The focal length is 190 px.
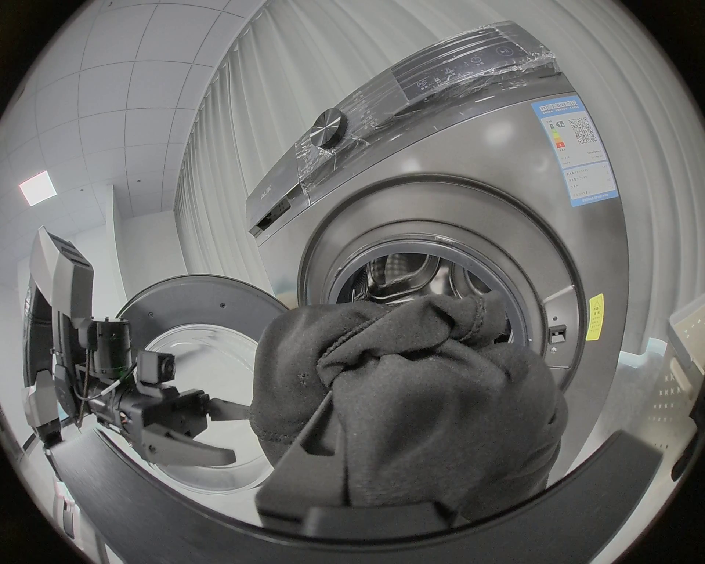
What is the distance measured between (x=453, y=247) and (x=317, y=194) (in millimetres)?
204

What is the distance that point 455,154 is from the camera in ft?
0.521

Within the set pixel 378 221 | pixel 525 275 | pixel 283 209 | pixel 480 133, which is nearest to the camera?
pixel 480 133

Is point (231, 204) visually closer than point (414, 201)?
No

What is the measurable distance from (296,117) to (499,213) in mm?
982

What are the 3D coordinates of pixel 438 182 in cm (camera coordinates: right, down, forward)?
(9.2, -10.7, 18.1)

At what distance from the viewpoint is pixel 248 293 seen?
0.310 meters

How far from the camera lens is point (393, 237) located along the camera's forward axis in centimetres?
23.1

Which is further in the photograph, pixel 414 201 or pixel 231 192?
pixel 231 192

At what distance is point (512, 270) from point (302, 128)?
3.133ft

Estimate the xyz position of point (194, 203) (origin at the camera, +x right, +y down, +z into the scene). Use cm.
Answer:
(-198.4, -97.9, 183.9)

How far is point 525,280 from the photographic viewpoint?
163mm

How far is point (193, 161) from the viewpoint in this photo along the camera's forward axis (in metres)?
1.619

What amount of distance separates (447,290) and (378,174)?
377 mm

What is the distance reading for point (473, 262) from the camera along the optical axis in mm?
186

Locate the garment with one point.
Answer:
(411, 397)

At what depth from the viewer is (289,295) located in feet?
1.294

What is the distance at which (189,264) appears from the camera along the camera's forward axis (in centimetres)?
273.1
